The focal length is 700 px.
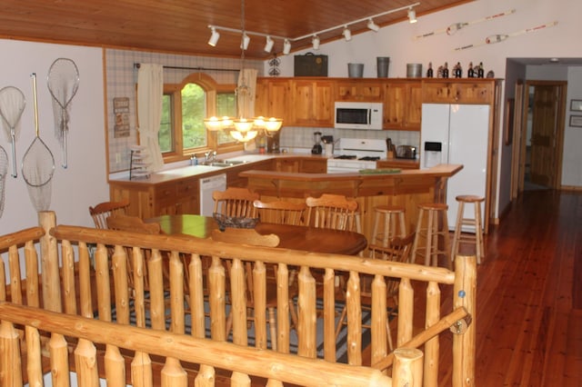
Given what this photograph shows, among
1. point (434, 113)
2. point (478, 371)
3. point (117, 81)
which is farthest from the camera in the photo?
point (434, 113)

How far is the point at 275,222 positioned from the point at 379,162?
3.22 metres

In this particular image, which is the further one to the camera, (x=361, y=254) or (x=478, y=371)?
(x=361, y=254)

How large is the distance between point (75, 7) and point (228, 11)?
6.11ft

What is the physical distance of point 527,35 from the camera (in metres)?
9.62

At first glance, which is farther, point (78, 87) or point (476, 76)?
point (476, 76)

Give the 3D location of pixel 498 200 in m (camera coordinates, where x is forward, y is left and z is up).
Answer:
(10.26, -3.06, -0.10)

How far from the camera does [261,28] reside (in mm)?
8766

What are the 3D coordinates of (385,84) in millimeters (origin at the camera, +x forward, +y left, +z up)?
(10180, -1375, 1601)

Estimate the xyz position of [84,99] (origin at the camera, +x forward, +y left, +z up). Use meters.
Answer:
(7.26, 2.16, 0.98)

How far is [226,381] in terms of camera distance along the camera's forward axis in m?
3.86

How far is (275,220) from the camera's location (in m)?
7.27

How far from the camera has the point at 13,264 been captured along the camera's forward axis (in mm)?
3834

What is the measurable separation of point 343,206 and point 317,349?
124cm

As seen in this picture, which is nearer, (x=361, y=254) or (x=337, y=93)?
(x=361, y=254)

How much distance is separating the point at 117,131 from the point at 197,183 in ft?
3.86

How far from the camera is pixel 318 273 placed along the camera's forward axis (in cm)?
550

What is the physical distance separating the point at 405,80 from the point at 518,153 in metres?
3.38

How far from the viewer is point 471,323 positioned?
10.1 feet

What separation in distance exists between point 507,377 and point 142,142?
5.08 m

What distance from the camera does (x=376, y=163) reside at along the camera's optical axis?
33.1 ft

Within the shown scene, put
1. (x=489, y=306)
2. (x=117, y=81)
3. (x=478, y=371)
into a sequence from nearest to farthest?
(x=478, y=371)
(x=489, y=306)
(x=117, y=81)

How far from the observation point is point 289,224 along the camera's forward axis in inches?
231
